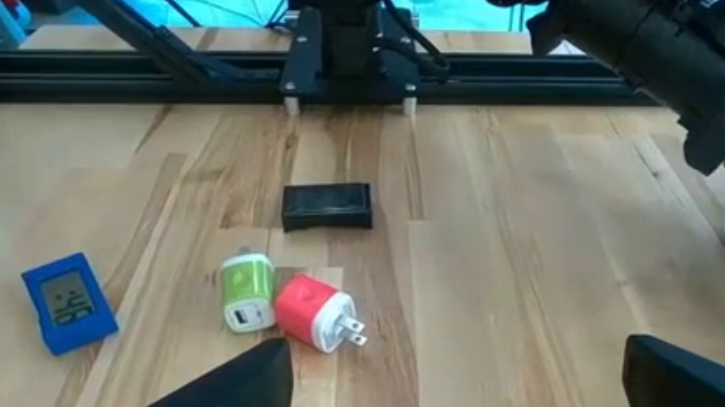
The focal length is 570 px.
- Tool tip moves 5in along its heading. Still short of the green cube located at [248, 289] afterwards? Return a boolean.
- true
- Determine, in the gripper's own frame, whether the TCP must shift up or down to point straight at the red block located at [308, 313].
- It's down in the gripper's frame.
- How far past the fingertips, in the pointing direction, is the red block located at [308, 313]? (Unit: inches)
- Approx. 6.9in.
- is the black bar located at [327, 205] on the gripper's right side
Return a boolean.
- false
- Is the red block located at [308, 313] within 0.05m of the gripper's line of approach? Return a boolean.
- false
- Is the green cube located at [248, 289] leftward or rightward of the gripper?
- Left!
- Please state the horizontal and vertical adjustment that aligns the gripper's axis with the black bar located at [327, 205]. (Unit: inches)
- It's 2.8in left and 1.8in down in the gripper's frame.
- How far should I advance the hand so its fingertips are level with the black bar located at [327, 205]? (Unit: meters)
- The black bar located at [327, 205] is 0.282m ahead.
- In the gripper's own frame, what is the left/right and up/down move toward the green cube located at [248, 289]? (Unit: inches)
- Shift 4.0in left and 2.7in down.
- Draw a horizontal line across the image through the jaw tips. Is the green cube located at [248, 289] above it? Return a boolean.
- True.
